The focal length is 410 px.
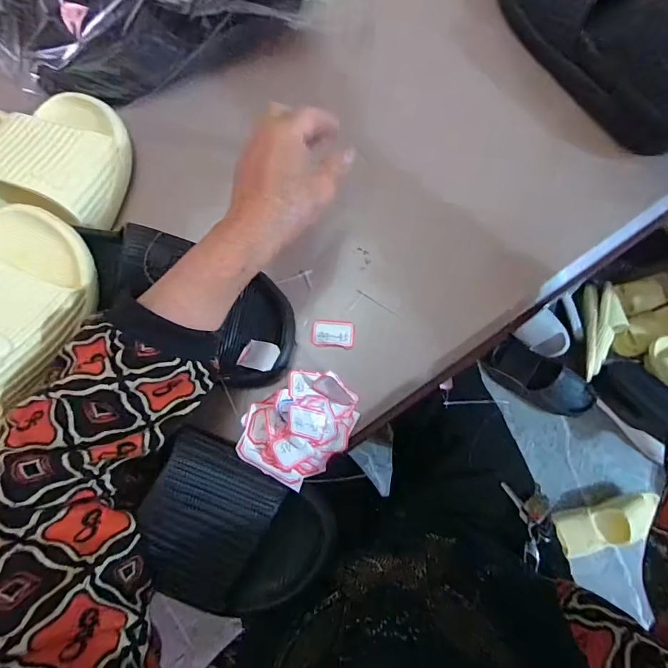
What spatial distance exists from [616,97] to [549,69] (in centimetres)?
7.7

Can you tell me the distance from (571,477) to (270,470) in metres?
1.139

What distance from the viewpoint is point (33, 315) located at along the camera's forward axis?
11.38 inches

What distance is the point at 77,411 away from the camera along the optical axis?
26.3cm

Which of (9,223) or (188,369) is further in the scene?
(9,223)

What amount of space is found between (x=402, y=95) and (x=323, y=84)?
8.6 centimetres

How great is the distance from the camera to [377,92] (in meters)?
0.446

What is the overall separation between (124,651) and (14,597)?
0.065 meters

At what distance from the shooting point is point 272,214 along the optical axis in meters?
0.281

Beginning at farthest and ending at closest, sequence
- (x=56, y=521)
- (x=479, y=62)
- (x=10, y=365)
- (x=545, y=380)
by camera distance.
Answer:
(x=545, y=380) → (x=479, y=62) → (x=10, y=365) → (x=56, y=521)

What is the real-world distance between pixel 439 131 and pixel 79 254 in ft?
1.229

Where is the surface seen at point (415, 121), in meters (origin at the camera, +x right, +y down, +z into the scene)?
(0.089, -0.233, 0.452)

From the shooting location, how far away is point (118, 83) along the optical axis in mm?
407

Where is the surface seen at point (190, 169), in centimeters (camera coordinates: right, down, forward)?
(-14.6, -16.7, 41.9)

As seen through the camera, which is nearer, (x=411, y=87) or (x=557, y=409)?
(x=411, y=87)

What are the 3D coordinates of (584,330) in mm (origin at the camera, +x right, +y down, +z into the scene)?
(697, -9, 1144)

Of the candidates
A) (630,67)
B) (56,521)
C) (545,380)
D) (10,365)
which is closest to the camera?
(56,521)

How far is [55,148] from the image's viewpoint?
365mm

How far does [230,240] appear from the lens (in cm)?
27.7

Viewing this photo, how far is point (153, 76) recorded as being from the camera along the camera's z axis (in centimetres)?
40.4

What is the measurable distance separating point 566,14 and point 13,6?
0.541 m

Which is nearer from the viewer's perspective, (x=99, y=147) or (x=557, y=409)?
(x=99, y=147)

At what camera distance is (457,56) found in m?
0.443
